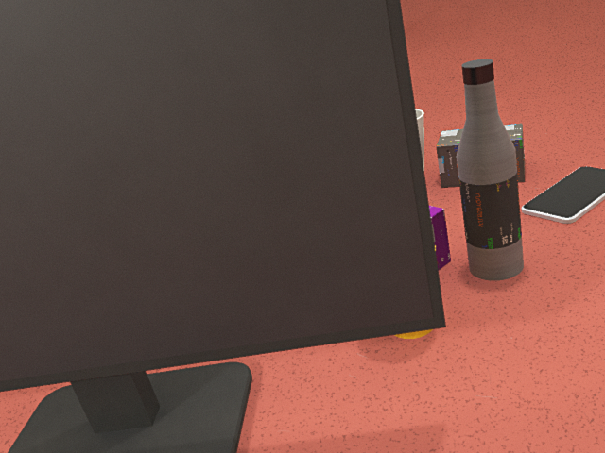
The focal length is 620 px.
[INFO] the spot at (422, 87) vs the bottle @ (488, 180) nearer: bottle @ (488, 180)
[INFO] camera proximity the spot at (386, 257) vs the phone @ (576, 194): spot at (386, 257)
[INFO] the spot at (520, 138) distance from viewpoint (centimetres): 84.5
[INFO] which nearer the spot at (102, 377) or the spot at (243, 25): spot at (243, 25)
